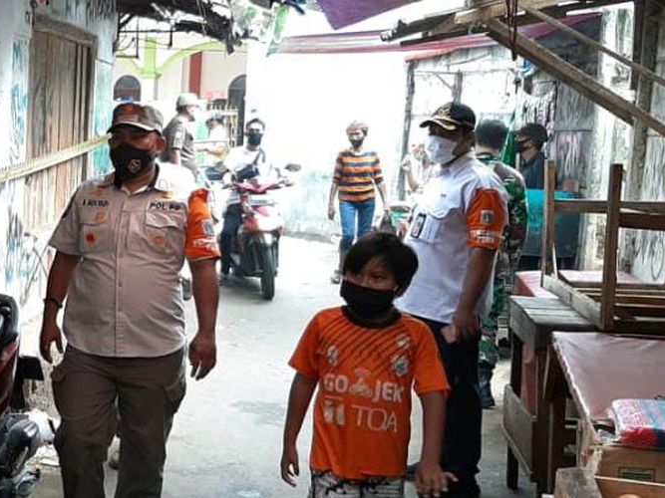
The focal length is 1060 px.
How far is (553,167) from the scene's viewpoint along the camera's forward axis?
5.33 m

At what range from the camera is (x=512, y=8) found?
5.62 m

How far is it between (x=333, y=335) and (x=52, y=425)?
2.63 m

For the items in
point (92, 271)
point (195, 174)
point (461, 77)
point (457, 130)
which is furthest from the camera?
point (461, 77)

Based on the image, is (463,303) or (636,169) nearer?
(463,303)

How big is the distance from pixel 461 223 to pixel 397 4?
3.46 m

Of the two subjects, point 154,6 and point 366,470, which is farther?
point 154,6

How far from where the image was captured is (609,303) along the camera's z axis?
442 cm

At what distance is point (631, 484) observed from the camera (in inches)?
93.1

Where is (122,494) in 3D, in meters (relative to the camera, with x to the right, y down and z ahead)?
(-0.86, 1.01, 4.34)

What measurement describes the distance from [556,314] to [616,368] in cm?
102

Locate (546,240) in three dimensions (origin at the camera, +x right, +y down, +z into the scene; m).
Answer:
(1.12, -0.04, 5.52)

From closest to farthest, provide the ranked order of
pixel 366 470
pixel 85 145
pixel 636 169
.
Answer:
1. pixel 366 470
2. pixel 636 169
3. pixel 85 145

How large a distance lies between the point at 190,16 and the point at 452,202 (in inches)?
338

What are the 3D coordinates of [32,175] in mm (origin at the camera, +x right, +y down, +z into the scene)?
(-2299, -561, 8096)

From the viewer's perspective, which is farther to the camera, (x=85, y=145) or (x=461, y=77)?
(x=461, y=77)

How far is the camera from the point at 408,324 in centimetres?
365

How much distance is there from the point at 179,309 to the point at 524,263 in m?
5.78

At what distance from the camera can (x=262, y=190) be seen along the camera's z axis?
11717mm

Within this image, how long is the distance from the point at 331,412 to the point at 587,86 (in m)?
3.48

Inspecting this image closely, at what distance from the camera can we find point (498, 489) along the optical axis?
5588 mm

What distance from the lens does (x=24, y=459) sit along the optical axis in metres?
4.38

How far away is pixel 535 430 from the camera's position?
4.80m
